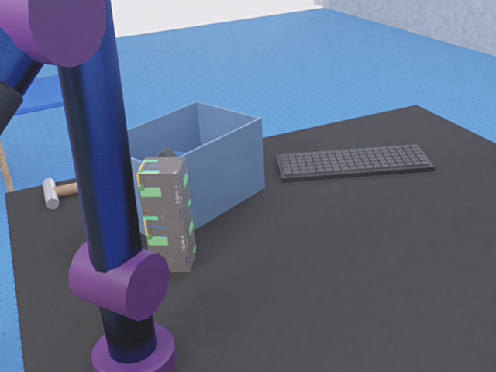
The keyboard located at (353, 163) and the box located at (167, 210) differ in depth, and the closer of them is the box.
Of the spot at pixel (297, 112) and the spot at pixel (67, 184), the more distant from the viewpoint is the spot at pixel (297, 112).
From the lens, the spot at pixel (137, 201) is about 1.2 metres away.
Between the spot at pixel (319, 280) and the spot at pixel (315, 87), the one more in the foreground is the spot at pixel (319, 280).
The straight-line distance between the box located at (167, 210) and the spot at pixel (315, 87) is 3.1 metres.
The spot at pixel (135, 108) has a depth from the camera of 3.8 metres.
In camera coordinates, the spot at pixel (339, 168) has a depth of 1.4 metres.
